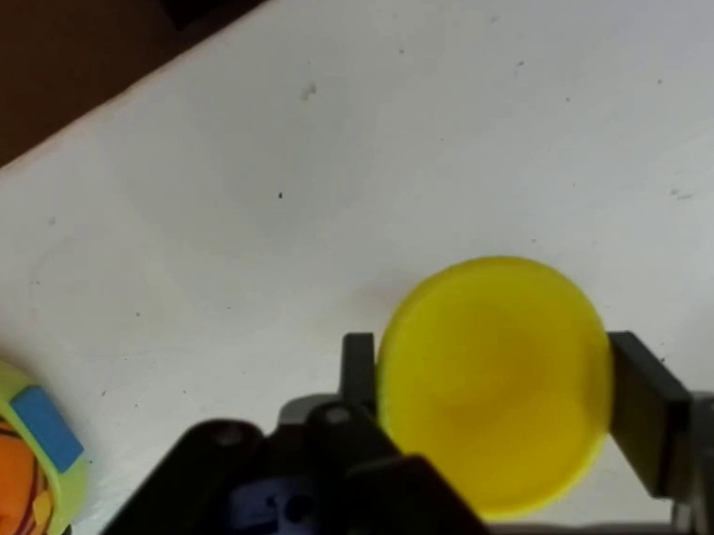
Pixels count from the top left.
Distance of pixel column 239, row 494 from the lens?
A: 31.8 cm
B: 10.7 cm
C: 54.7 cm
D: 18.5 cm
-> B
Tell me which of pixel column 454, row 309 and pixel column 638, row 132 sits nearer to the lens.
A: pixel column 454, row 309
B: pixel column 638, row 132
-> A
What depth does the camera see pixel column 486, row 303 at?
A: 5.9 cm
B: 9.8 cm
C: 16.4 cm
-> C
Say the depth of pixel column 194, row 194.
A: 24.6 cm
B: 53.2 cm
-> A
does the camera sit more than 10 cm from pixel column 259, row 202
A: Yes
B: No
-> A
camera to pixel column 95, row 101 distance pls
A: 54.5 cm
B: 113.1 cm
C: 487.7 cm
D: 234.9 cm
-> B
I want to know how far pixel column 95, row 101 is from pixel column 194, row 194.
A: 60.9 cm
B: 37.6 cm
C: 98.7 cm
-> C
